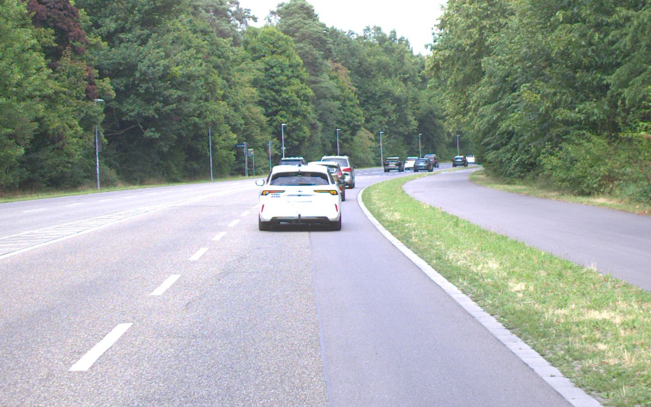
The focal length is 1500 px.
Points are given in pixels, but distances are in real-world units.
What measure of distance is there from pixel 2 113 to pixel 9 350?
5851 centimetres

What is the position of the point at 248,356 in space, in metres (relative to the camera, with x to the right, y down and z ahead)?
(-0.59, 1.16, 11.40)

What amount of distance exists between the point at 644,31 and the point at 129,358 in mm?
32382

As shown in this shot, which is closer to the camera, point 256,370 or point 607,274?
point 256,370

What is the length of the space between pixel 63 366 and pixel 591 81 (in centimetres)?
3773

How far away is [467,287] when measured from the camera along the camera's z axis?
57.4ft

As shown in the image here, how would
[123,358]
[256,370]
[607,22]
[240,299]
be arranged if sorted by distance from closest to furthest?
[256,370] < [123,358] < [240,299] < [607,22]

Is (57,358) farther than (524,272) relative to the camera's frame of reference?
No

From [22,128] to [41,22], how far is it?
10997 millimetres

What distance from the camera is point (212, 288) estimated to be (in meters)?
17.3

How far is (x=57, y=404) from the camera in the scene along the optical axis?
30.5 ft

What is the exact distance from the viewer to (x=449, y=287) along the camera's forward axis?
17.7 meters

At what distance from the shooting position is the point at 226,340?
12.4 metres

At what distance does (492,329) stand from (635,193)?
27915 millimetres

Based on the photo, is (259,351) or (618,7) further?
(618,7)

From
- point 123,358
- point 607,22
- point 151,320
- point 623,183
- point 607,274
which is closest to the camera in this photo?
point 123,358

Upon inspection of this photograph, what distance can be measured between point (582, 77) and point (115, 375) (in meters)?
40.2

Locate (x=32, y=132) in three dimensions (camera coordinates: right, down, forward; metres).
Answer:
(-14.16, -3.40, 72.36)

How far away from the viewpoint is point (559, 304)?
15.0m

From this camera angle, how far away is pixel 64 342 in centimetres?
1247

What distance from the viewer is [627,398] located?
952 cm

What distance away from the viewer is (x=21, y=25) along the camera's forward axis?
68.2m

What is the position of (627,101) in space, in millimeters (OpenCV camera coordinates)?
(10054, -3368, 49860)
